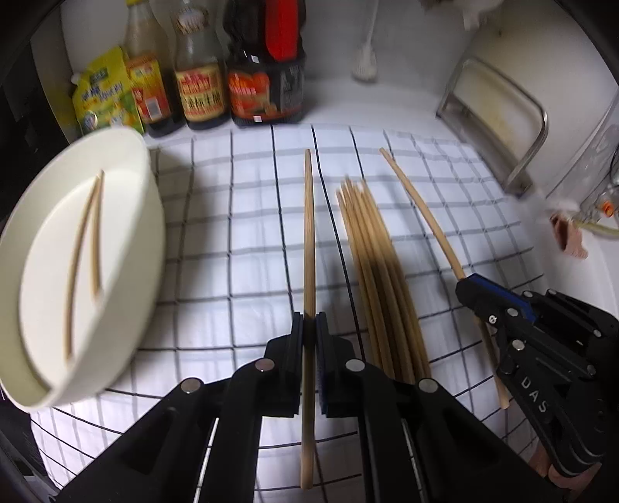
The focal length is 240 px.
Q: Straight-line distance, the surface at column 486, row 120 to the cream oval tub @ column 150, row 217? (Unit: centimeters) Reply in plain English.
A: Roughly 46.2 centimeters.
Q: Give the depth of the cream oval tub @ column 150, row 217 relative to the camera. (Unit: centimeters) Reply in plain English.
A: About 13.4 centimeters.
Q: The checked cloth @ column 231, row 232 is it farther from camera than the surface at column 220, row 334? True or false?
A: true
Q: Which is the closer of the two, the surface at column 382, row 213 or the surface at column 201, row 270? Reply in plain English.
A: Looks like the surface at column 201, row 270.
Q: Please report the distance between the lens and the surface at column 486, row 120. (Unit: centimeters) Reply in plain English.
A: Around 25.3 centimeters.
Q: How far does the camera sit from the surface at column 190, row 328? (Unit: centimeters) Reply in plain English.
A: About 16.1 centimeters from the camera.
